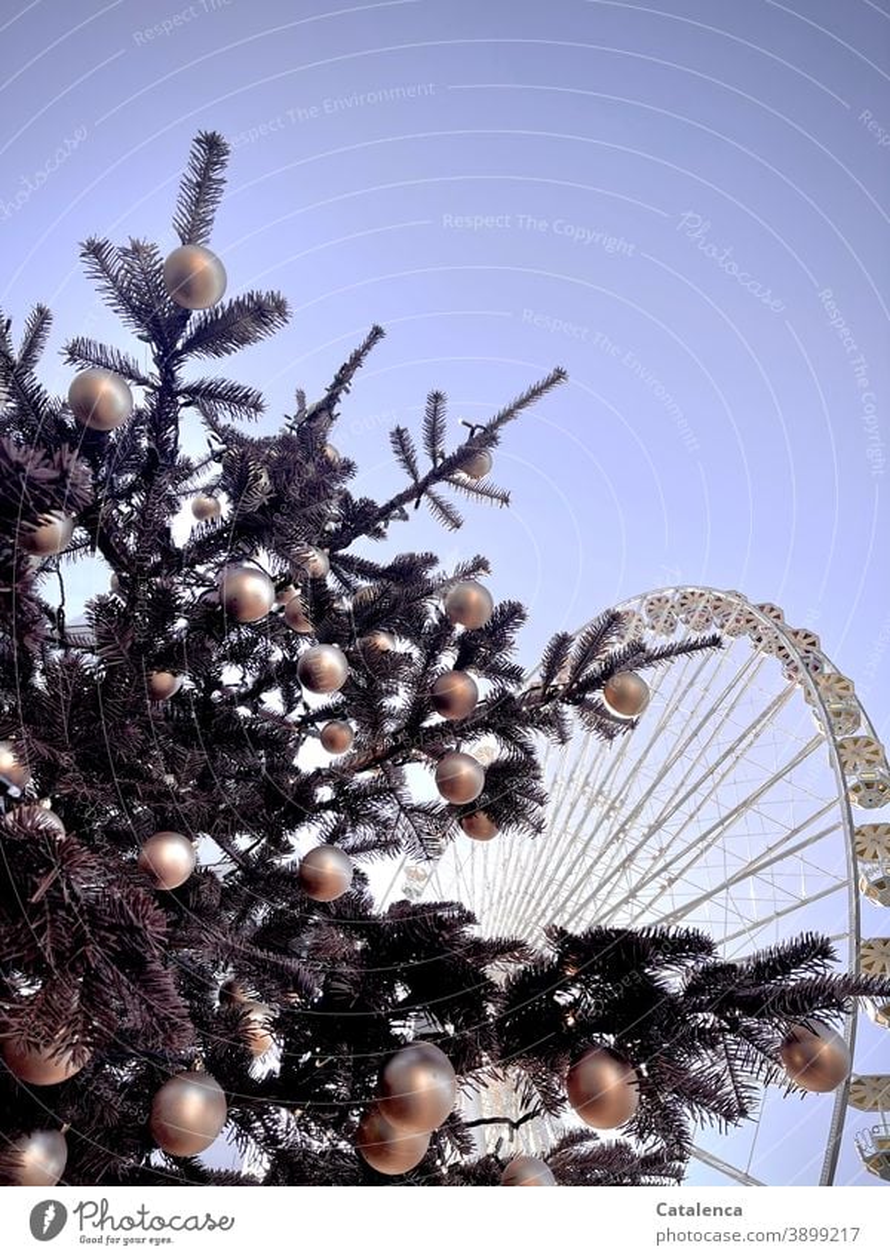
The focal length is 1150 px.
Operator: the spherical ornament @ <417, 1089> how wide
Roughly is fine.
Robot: 0.1 m
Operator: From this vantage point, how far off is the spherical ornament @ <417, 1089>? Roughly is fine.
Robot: 1.3 m
